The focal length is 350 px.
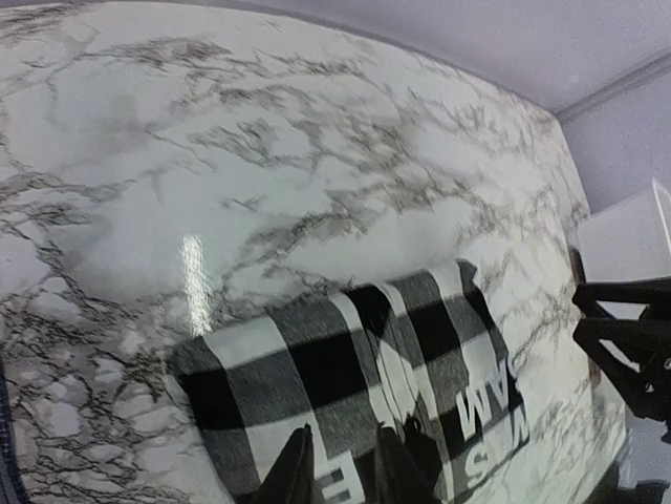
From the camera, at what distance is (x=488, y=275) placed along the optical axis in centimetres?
35.7

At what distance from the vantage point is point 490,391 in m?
0.24

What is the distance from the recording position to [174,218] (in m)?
0.21

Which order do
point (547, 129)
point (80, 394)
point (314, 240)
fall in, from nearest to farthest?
point (80, 394) → point (314, 240) → point (547, 129)

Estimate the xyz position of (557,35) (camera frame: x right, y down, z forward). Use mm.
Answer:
(328, -341, 396)

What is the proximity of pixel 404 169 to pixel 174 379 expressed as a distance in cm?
26.6

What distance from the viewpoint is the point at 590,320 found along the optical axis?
0.557ft

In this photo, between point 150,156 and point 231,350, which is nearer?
point 231,350

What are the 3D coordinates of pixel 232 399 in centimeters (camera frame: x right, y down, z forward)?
(-5.7, 7.2, 16.7)

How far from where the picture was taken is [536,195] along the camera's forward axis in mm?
463

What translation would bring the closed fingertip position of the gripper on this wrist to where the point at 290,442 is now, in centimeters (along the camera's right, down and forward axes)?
(-1.4, -0.6, -1.1)

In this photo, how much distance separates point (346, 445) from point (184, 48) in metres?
0.32

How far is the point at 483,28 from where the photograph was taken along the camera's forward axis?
38.7cm

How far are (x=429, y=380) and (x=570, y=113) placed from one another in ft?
2.35

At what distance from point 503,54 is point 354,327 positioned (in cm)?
49.0

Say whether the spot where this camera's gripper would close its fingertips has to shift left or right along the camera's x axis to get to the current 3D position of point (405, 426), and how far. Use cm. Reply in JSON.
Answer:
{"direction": "right", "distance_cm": 3.9}

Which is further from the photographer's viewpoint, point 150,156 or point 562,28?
point 562,28

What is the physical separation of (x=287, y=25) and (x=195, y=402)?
34.5 cm

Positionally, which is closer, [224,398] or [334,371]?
[224,398]

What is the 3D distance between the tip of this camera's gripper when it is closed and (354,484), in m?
0.11

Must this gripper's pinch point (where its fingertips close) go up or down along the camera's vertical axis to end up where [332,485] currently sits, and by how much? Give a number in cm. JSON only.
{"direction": "down", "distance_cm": 7.2}

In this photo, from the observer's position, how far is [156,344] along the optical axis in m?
0.19

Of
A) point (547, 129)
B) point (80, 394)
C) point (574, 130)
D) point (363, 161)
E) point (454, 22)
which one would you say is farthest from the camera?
point (574, 130)

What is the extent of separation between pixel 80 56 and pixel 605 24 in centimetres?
67.5

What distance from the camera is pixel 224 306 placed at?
21.9 cm

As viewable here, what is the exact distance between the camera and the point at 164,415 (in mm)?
183

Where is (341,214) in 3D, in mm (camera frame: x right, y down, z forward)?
(-1, -35, 281)
